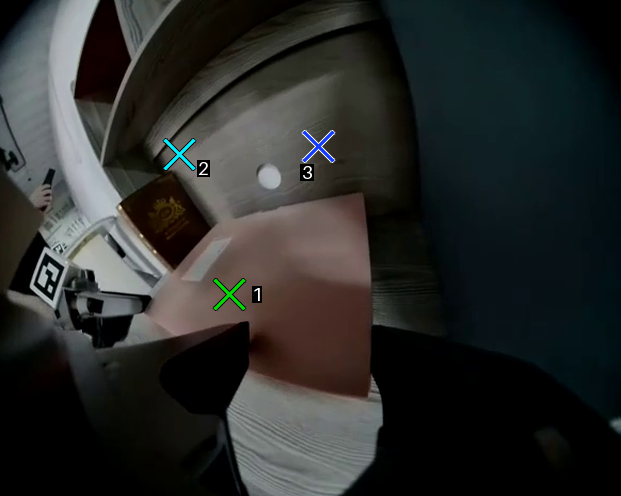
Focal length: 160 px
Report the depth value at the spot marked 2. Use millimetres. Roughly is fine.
276 mm
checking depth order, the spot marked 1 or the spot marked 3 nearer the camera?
the spot marked 1
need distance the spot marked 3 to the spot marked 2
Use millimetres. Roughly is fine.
320 mm
